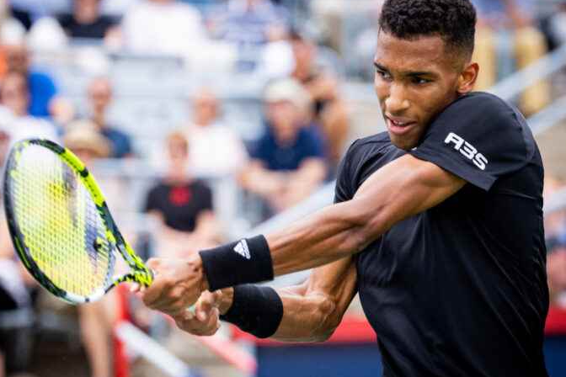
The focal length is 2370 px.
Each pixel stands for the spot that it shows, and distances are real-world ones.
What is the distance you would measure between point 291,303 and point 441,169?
125cm

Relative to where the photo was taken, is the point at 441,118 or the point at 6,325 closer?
the point at 441,118

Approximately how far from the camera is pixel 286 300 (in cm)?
803

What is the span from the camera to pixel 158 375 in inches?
628

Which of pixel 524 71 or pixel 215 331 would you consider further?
pixel 524 71

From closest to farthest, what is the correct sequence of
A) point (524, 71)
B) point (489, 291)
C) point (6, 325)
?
1. point (489, 291)
2. point (6, 325)
3. point (524, 71)

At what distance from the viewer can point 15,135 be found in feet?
56.6

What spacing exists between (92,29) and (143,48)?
696 mm

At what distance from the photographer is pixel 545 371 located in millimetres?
7272

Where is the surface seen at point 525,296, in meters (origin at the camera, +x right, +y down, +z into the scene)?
(0.73, 0.32, 7.10)

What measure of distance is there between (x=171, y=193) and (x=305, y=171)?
4.32 feet

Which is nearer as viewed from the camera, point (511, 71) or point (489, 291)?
point (489, 291)

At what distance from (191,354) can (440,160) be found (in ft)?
31.9

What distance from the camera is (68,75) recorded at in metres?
19.6

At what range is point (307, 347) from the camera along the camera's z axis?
13.4m

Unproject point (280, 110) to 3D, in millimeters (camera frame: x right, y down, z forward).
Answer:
(-16, -581, 17673)

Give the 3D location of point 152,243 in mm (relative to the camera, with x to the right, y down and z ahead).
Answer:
(-902, 380, 16312)

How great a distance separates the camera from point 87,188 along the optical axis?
7793 mm

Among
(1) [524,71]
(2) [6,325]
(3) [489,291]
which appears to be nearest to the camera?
(3) [489,291]

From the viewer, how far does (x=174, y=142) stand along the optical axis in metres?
16.6

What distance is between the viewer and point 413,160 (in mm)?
7035

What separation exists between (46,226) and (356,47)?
13.9m

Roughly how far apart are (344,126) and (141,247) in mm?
2919
